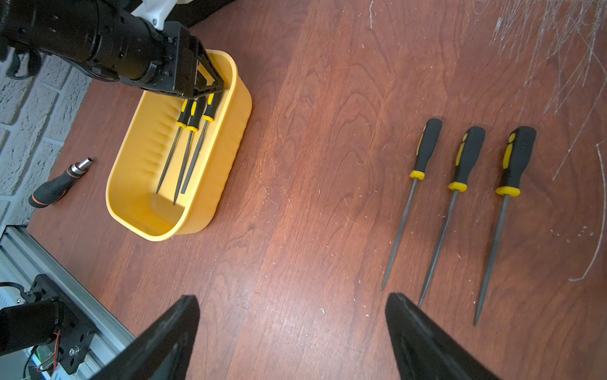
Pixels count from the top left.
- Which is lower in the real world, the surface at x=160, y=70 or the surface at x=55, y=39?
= surface at x=160, y=70
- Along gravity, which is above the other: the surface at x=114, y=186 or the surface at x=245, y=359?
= surface at x=114, y=186
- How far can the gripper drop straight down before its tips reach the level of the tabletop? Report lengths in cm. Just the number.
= 15.7
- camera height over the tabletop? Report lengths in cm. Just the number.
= 25.5
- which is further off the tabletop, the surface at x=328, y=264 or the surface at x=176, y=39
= surface at x=176, y=39
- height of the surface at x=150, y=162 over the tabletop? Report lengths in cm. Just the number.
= 2.0
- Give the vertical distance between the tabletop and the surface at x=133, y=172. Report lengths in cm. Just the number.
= 3.8
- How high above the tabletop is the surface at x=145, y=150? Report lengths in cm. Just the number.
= 3.3
